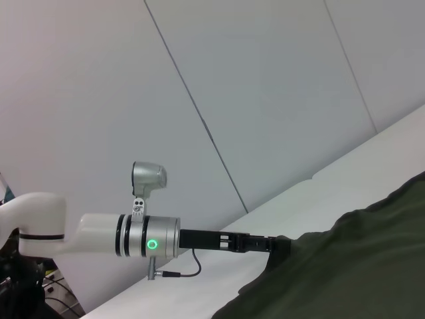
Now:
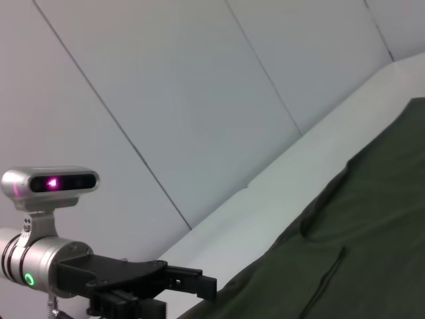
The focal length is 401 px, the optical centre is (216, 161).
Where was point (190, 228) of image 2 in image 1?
[246, 212]
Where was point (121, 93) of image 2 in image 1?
[199, 66]
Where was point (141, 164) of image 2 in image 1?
[207, 140]
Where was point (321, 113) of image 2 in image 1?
[402, 113]
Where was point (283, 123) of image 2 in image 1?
[359, 118]
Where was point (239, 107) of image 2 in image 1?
[314, 95]
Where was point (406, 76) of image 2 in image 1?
out of view
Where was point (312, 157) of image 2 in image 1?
[389, 156]
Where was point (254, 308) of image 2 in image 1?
[318, 300]
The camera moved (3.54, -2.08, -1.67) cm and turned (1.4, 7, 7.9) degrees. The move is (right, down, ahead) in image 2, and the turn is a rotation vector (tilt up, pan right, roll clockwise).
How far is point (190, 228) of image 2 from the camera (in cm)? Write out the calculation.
Same point in image 1: (246, 212)
Lens distortion: small
Without the rotation = (246, 212) rotated by (-1.4, -7, -7.9) degrees = (205, 221)
Parallax in x = 205 - 190 = 15 px
Pixels from centre = 205 - 216 = -11 px
Depth = (focal length * move right - pixels from centre * move ahead) / parallax = (401 * 3.54 - (-11) * (-1.67)) / 15 = (1419.54 - 18.37) / 15 = 1401.17 / 15 = 93.4 cm
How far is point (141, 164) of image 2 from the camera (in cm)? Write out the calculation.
Same point in image 1: (207, 140)
Lens distortion: small
Without the rotation = (207, 140) rotated by (-1.4, -7, -7.9) degrees = (156, 154)
Parallax in x = 156 - 141 = 15 px
Pixels from centre = 156 - 216 = -60 px
Depth = (focal length * move right - pixels from centre * move ahead) / parallax = (401 * 3.54 - (-60) * (-1.67)) / 15 = (1419.54 - 100.2) / 15 = 1319.34 / 15 = 88.0 cm
